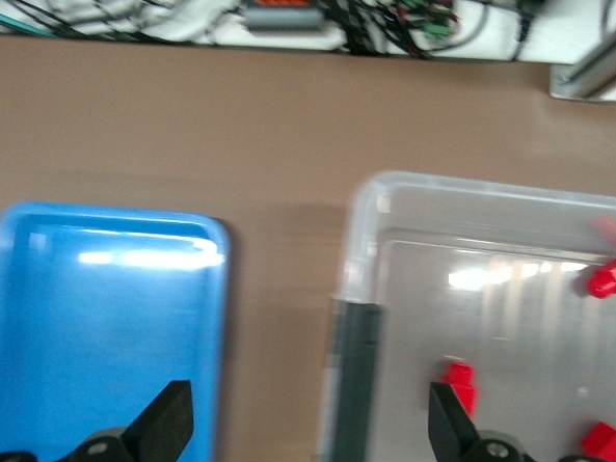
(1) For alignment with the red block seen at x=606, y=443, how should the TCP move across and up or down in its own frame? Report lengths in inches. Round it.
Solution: Right: 12 in and down: 7 in
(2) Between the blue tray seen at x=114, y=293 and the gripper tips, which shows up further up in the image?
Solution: The blue tray seen at x=114, y=293
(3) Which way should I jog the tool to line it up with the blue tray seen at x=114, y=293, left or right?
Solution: Left
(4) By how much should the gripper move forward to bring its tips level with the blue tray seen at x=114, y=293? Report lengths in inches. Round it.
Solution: 12 in
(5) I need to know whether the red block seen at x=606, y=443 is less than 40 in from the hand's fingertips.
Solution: Yes
